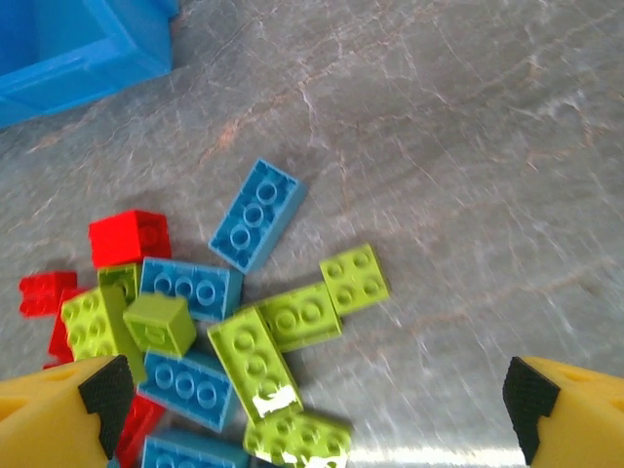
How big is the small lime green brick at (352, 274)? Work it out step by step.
Actual span ≈ 3.3 cm
Endpoints: (344, 252), (364, 306)
Span in pixels = √((364 - 344)² + (306 - 252)²) = 58 px
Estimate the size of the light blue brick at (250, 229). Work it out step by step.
Actual span ≈ 6.4 cm
Endpoints: (231, 263), (284, 173)
Span in pixels = √((284 - 231)² + (263 - 173)²) = 104 px
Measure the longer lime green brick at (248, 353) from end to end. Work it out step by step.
Actual span ≈ 6.3 cm
Endpoints: (231, 318), (278, 413)
Span in pixels = √((278 - 231)² + (413 - 318)²) = 106 px
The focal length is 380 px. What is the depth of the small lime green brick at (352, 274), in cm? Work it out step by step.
Distance = focal length × actual span / span in pixels = 380 × 3.3 / 58 = 21.6 cm
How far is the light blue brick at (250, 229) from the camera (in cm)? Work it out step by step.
Distance = focal length × actual span / span in pixels = 380 × 6.4 / 104 = 23.4 cm
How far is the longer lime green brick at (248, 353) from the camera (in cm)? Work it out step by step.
Distance = focal length × actual span / span in pixels = 380 × 6.3 / 106 = 22.6 cm
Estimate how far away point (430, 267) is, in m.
0.22
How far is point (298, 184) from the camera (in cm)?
22.7
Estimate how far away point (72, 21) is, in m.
0.31
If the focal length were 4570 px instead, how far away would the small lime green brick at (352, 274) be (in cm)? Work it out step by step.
Distance = focal length × actual span / span in pixels = 4570 × 3.3 / 58 = 260.0 cm
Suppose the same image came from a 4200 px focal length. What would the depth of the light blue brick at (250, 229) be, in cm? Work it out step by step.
Distance = focal length × actual span / span in pixels = 4200 × 6.4 / 104 = 258.5 cm
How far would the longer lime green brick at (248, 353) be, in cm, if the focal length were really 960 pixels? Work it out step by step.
Distance = focal length × actual span / span in pixels = 960 × 6.3 / 106 = 57.1 cm
